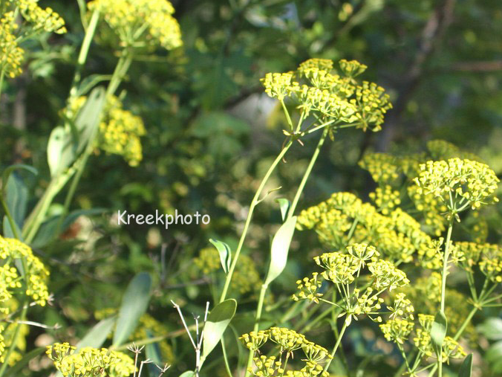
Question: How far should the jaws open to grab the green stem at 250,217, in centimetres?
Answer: 0.4 cm

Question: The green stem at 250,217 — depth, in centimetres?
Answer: 80.6 cm

